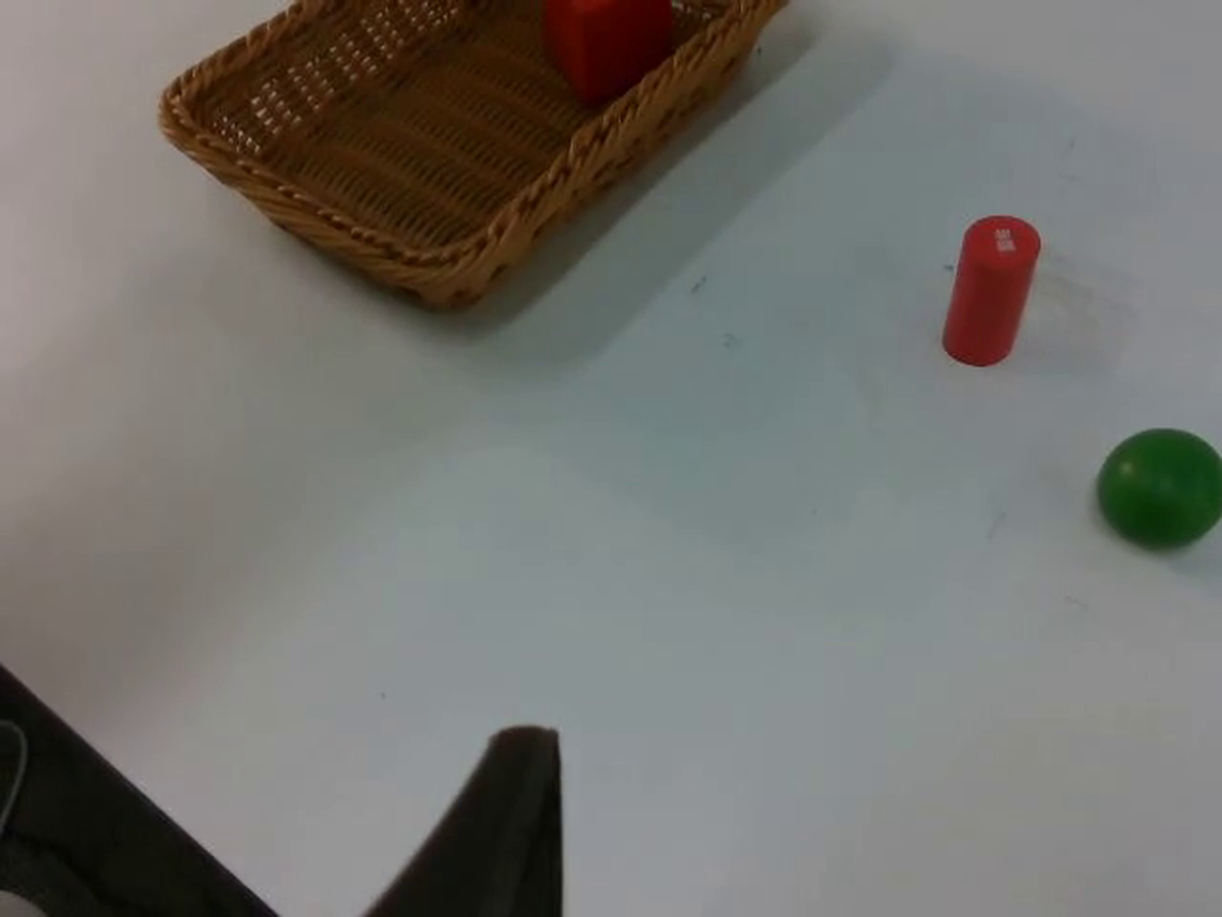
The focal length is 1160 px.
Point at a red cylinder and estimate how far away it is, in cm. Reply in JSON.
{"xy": [999, 256], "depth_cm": 45.3}
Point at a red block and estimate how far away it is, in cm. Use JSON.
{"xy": [604, 42], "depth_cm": 57.7}
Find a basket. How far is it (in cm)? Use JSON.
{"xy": [409, 134], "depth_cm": 60.4}
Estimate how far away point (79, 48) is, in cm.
69.2
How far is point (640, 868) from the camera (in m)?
0.39
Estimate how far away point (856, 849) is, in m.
0.38
